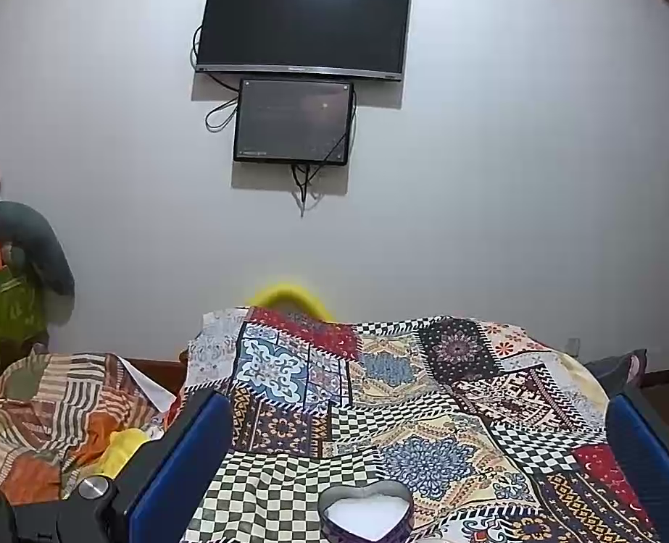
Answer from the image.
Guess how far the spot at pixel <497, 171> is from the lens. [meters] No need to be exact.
1.57 m from the camera.
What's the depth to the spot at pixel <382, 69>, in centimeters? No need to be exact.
The spot at pixel <382, 69> sits about 142 cm away.
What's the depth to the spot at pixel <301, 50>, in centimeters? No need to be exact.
139 cm or so.
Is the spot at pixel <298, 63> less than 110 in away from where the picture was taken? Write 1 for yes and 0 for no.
1
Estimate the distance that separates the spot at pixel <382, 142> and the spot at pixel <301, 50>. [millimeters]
About 441 mm.
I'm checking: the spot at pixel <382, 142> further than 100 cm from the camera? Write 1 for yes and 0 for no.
1
